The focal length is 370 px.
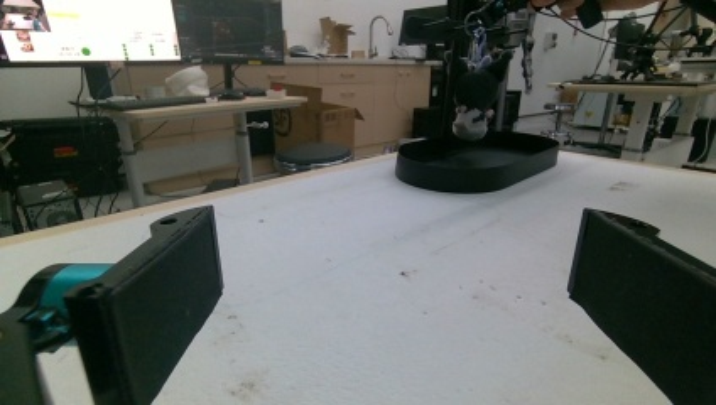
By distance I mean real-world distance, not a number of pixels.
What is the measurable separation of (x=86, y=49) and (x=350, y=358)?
1.672 meters

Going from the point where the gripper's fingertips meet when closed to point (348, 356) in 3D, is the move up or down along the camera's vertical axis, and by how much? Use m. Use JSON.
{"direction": "down", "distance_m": 0.071}

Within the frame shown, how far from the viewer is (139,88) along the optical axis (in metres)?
1.701

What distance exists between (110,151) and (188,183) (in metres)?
0.595

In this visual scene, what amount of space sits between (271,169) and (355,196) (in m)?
2.297

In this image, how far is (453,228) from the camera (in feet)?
1.081

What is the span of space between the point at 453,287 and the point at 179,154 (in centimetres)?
200.7

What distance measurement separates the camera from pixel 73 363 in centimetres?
18.1

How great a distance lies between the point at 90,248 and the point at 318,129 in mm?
2039

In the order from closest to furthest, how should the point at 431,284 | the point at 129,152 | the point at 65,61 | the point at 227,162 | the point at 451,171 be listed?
the point at 431,284 → the point at 451,171 → the point at 65,61 → the point at 129,152 → the point at 227,162

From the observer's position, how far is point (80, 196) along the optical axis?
2.230 m

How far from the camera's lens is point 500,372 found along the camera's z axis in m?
0.174

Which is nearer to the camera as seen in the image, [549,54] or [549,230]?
[549,230]

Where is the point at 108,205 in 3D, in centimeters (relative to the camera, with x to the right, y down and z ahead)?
(-143.5, 1.6, 209.3)

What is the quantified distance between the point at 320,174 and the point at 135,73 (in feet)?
5.342

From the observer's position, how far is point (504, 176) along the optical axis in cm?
42.7

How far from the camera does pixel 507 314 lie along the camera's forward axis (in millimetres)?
215

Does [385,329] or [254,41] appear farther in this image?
[254,41]

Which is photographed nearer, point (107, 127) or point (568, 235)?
point (568, 235)

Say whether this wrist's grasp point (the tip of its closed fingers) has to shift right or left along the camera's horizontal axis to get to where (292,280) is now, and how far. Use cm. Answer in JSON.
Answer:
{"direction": "left", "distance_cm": 5.4}

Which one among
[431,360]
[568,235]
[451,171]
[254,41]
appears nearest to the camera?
[431,360]

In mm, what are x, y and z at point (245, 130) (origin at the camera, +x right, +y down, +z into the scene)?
(-618, -393, 2009)

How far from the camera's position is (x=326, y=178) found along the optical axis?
18.77 inches

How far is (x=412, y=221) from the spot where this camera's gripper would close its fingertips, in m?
0.234

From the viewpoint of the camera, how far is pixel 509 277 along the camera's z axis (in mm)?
253

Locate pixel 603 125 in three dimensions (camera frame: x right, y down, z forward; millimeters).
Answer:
(2373, -742, 3519)

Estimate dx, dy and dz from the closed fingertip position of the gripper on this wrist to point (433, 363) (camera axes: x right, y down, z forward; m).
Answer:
(0.027, 0.072, 0.066)
